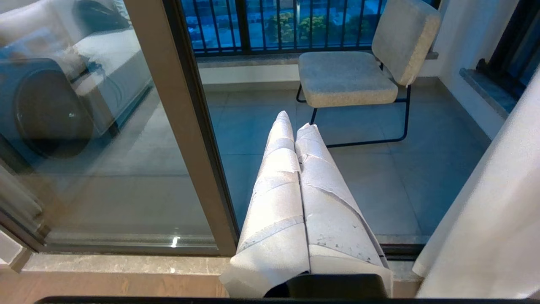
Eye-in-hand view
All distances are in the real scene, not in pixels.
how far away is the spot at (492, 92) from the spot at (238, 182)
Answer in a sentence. I get 130 cm.
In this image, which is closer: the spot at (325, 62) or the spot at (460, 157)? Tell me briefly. Should be the spot at (460, 157).
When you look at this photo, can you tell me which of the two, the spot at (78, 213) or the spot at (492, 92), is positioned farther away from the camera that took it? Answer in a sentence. The spot at (492, 92) is deeper.
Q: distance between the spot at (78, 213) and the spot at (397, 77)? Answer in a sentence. My estimate is 155 cm.
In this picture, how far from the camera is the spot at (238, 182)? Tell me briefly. Looks like 146 cm.
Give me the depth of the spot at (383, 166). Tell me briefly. Looks like 139 cm.
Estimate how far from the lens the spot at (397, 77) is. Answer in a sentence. The camera is 135 cm from the spot at (397, 77).
